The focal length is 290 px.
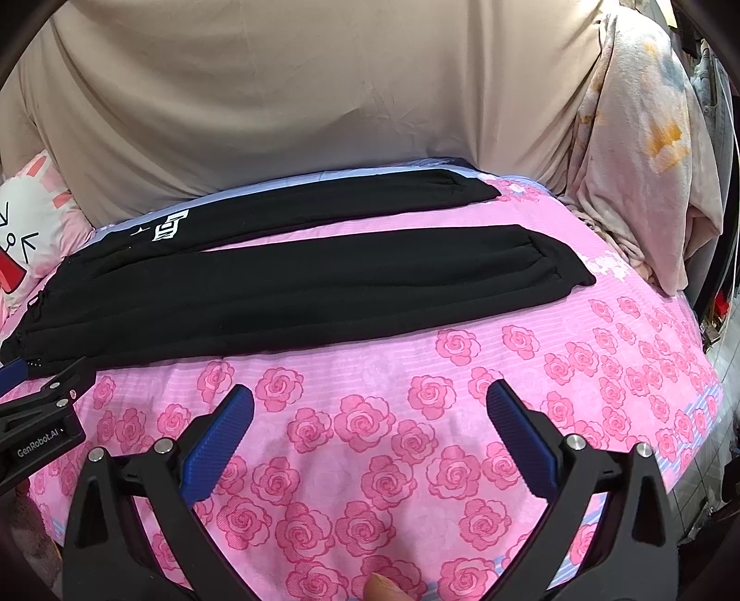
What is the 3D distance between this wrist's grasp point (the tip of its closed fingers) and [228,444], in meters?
0.07

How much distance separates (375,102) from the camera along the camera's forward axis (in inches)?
16.85

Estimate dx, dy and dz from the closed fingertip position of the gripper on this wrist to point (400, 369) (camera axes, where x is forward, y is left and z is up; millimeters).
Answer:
(75, -22, -11)

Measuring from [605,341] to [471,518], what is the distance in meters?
0.21

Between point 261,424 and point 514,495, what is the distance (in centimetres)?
16.7

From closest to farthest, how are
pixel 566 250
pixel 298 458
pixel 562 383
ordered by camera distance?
pixel 298 458 < pixel 562 383 < pixel 566 250

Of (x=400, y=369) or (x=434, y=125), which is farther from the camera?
(x=434, y=125)

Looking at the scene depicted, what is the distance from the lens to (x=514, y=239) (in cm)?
32.5

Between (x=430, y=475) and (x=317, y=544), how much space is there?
0.251ft

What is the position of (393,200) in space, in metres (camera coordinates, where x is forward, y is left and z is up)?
(0.416, -0.038, 0.156)

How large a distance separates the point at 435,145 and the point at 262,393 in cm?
58.3

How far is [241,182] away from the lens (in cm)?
52.6

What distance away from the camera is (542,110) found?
419 millimetres

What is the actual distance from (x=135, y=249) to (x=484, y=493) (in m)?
0.52

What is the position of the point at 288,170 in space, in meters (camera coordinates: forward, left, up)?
(0.523, 0.161, 0.270)

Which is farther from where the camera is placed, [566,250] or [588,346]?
[566,250]

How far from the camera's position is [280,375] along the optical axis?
0.661 feet

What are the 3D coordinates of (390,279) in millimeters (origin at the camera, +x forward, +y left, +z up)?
(263, -20, 22)

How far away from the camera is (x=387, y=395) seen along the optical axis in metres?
0.19

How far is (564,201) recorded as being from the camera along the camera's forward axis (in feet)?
1.76

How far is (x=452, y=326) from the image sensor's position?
0.23 metres

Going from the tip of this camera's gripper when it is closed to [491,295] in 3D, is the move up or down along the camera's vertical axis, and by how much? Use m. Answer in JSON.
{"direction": "up", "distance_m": 0.044}

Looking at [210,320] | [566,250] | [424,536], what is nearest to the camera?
[424,536]

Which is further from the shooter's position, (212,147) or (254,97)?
(212,147)

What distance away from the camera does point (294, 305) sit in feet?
0.77

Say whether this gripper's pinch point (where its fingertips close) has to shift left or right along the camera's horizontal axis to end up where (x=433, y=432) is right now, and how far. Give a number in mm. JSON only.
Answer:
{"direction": "right", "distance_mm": 40}

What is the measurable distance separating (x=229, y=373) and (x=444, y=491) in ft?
0.57
